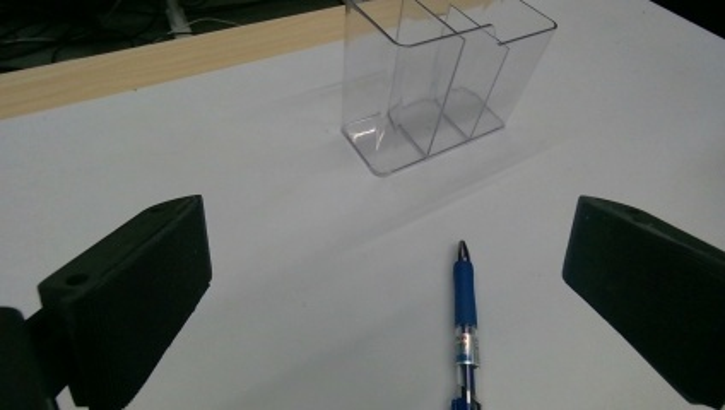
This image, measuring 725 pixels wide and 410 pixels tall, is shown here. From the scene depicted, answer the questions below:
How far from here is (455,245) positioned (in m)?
0.235

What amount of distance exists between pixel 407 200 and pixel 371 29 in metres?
0.109

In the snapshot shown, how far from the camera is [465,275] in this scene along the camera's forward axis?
21.5 cm

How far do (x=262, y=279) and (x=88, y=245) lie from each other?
0.351 ft

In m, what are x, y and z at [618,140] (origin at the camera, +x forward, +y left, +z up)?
(0.305, -0.211, 0.053)

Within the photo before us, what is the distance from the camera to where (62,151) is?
0.259m

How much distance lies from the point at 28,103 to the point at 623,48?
1.883ft

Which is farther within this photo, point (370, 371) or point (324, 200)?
point (324, 200)

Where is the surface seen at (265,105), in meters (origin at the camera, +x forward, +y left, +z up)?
(0.300, 0.078, 0.081)

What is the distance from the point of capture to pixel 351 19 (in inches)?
8.38

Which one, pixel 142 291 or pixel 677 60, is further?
pixel 677 60

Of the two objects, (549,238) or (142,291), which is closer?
(142,291)

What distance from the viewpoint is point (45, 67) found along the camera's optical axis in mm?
340

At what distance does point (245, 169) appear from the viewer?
0.259 meters

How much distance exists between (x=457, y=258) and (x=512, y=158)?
0.105 m

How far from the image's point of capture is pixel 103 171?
0.822ft

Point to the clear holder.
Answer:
[443,77]

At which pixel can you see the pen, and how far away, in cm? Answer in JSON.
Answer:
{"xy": [464, 322], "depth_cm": 19.9}

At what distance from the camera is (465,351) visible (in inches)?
7.49
